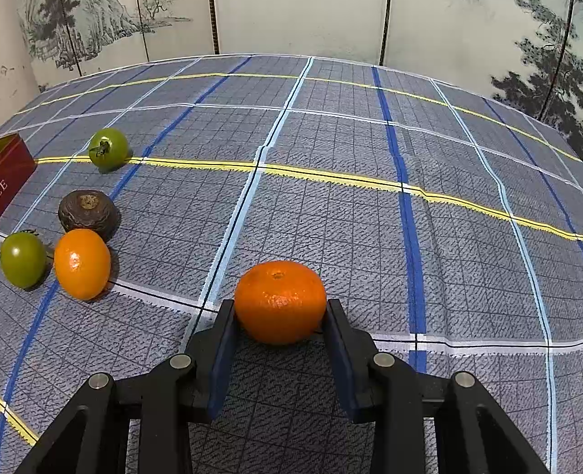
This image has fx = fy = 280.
Is distance camera to the dark fruit at <88, 213> smaller than 100 millimetres? Answer in JSON.

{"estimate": false}

How far into the scene is the point at <192, 134>, counting from the camera? Use mm. Answer in JSON.

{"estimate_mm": 233}

How much larger is the depth of the point at <347, 177> than that of the point at <451, 270>? Use mm. Answer in JSON.

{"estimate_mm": 48}

Tell me the distance from the viewpoint to the point at <312, 51>. Use mm. Answer in JSON.

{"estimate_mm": 672}

Length of the straight line joining the point at <312, 51> and the dark fruit at <88, 213>? Use mm. Answer in JSON.

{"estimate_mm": 767}

Who's farther from the camera here, the point at <403, 304> or the point at <100, 121>? Answer in JSON.

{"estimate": "point at <100, 121>"}

Estimate the distance between the camera and the point at <268, 177>. Use mm. Answer in JSON.

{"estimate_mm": 192}

